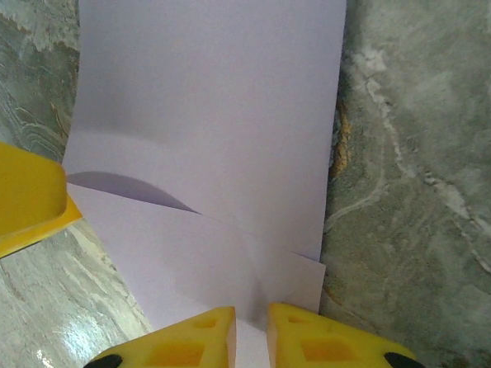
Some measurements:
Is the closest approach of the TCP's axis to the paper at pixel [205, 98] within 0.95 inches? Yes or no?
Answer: No
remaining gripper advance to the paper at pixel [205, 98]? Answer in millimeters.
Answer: 27 millimeters
